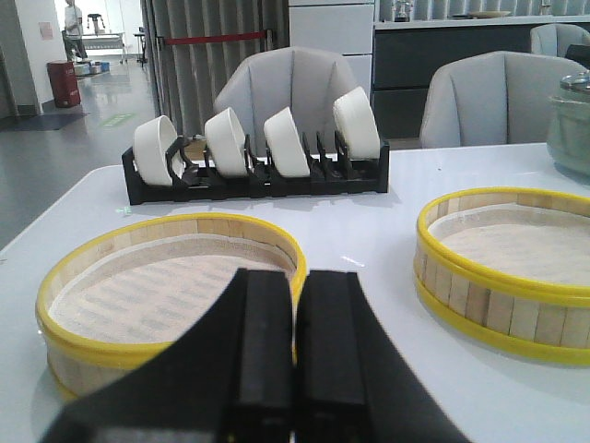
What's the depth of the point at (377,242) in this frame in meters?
Approx. 0.558 m.

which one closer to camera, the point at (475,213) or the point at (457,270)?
The point at (457,270).

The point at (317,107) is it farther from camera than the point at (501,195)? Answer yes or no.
Yes.

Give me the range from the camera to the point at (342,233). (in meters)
Approx. 0.585 m.

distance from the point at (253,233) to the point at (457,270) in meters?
Approx. 0.207 m.

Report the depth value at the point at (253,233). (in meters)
Approx. 0.477 m.

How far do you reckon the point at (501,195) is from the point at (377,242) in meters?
Approx. 0.154 m.

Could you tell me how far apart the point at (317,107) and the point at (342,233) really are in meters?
Approx. 1.015 m.

